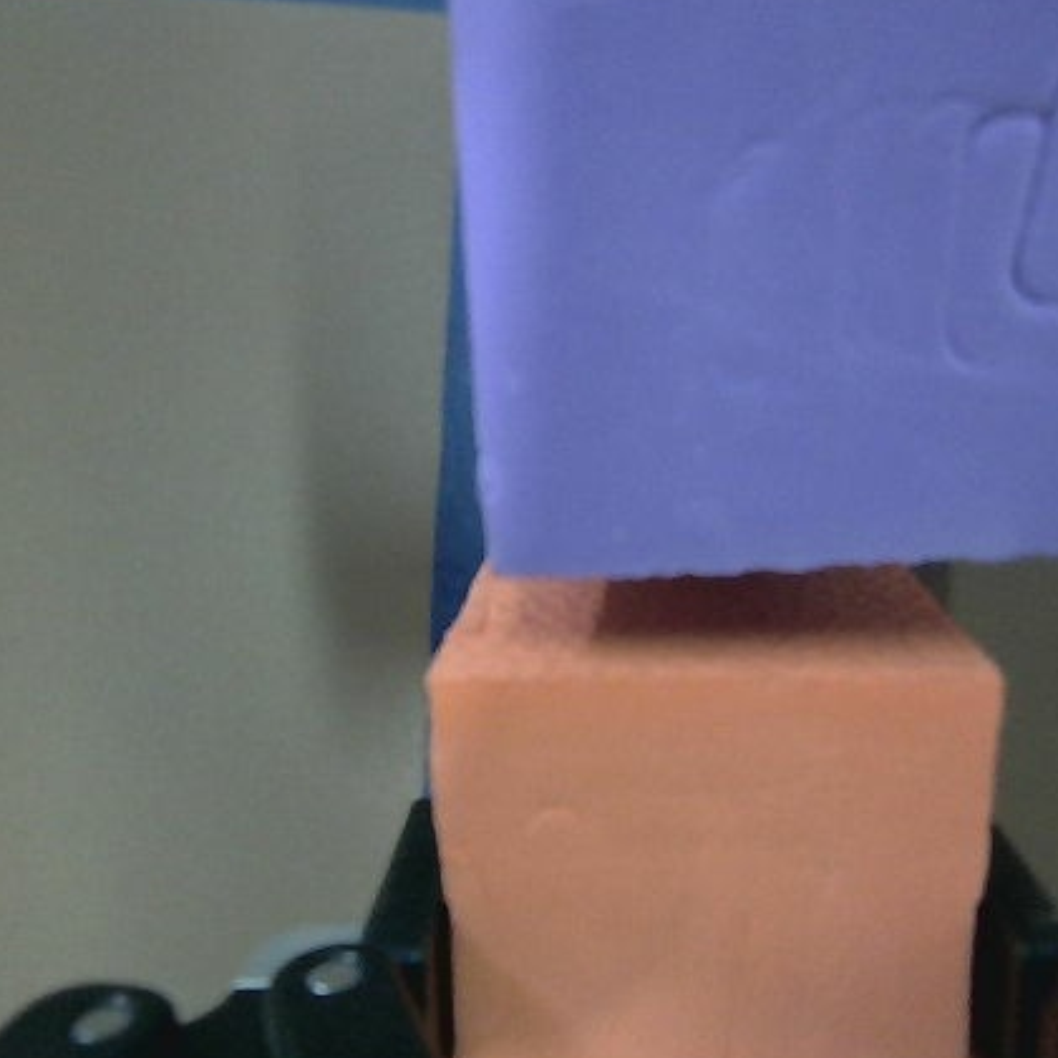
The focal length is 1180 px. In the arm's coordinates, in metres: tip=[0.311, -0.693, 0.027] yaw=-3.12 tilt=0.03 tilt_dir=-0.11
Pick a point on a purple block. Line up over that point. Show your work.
Purple block: at (782, 270)
Spot straight below the gripper: (697, 854)
Offset right in the picture ≈ 0.008 m
Offset up in the picture ≈ 0.074 m
Picture right, in the arm's axes = (cos(yaw), sin(yaw)) = (cos(-3.12), sin(-3.12)) = (-1.000, -0.022)
Picture up, in the arm's axes = (-sin(yaw), cos(yaw)) = (0.022, -1.000)
Move = offset right · picture right + offset up · picture up = 0.008 · (-1.000, -0.022) + 0.074 · (0.022, -1.000) = (-0.006, -0.074) m
Target = tip + move = (0.311, -0.693) + (-0.006, -0.074) = (0.305, -0.767) m
Length of the move = √((-0.006)² + (-0.074)²) = 0.074 m
Already lined up (within 0.02 m)? 0.074 ≥ 0.02, so no
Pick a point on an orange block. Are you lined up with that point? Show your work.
Orange block: at (706, 877)
Spot straight below the gripper: (697, 854)
Offset right in the picture ≈ 0.000 m
Offset up in the picture ≈ 0.013 m
Picture right, in the arm's axes = (cos(yaw), sin(yaw)) = (cos(-3.12), sin(-3.12)) = (-1.000, -0.022)
Picture up, in the arm's axes = (-sin(yaw), cos(yaw)) = (0.022, -1.000)
Move = offset right · picture right + offset up · picture up = 0.000 · (-1.000, -0.022) + 0.013 · (0.022, -1.000) = (0.000, -0.013) m
Target = tip + move = (0.311, -0.693) + (0.000, -0.013) = (0.311, -0.706) m
Length of the move = √(0.000² + (-0.013)²) = 0.013 m
Lined up (within 0.02 m)? 0.013 < 0.02, so yes
